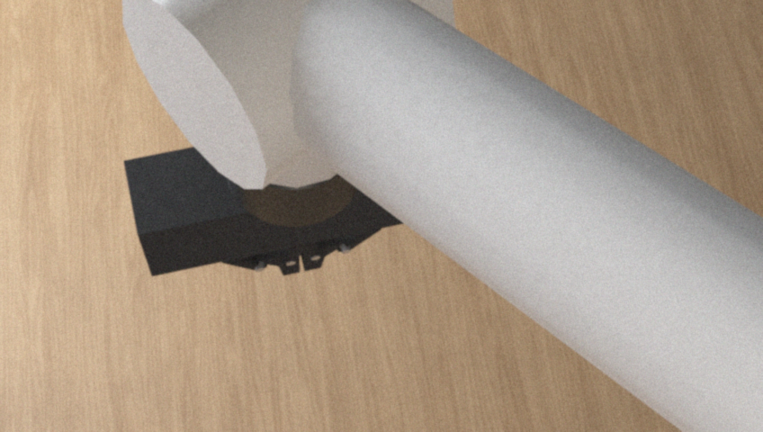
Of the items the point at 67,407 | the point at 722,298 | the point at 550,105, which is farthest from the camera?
the point at 67,407

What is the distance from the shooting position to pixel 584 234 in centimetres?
36.1

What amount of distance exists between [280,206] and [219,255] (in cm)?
7.4

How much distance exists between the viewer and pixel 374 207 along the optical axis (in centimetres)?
59.5

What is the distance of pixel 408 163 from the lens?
1.304ft

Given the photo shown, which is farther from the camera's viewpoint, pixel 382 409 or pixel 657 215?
pixel 382 409

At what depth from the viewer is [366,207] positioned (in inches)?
23.32

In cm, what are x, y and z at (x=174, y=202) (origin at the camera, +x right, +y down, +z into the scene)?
(-8.7, -0.6, 56.5)

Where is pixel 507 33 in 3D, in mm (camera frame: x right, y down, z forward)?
(113, -165, 1220)

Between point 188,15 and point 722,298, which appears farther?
point 188,15

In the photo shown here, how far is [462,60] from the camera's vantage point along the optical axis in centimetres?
40.4

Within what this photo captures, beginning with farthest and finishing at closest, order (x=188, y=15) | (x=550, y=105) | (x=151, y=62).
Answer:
(x=151, y=62), (x=188, y=15), (x=550, y=105)

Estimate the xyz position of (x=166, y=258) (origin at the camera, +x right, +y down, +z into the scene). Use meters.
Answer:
(-0.094, 0.019, 0.591)

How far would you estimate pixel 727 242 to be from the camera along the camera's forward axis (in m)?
0.347

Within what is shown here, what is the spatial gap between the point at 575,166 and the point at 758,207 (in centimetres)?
80.2

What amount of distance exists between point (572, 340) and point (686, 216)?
4.8 centimetres

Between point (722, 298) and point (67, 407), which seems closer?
point (722, 298)

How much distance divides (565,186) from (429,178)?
0.044 meters

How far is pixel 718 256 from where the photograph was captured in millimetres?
345

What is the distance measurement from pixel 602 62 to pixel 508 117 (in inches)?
33.13

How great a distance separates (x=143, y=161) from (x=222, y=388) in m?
0.495

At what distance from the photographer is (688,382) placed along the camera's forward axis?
0.342 meters

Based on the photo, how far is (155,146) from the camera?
1.153 m
